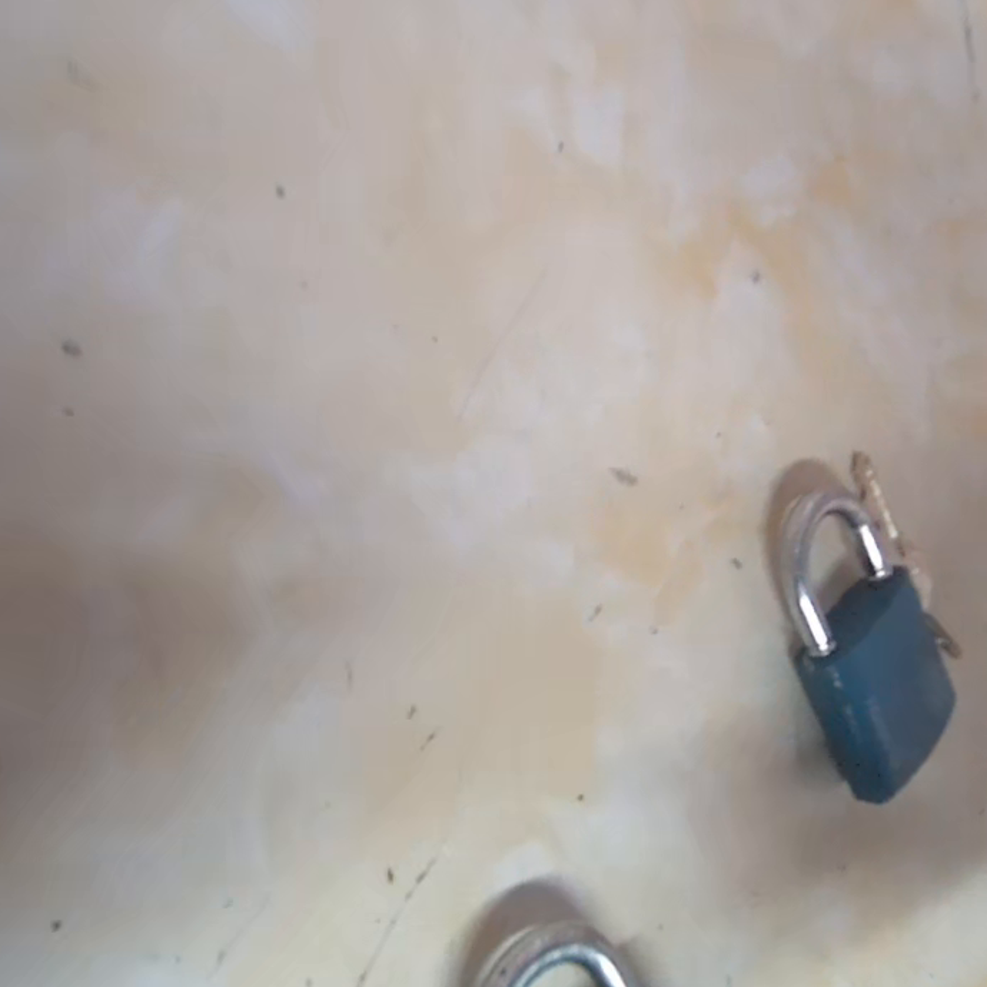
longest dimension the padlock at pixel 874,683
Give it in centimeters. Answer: 6.2 centimeters.
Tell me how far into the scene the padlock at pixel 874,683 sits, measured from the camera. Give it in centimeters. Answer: 20.8 centimeters.
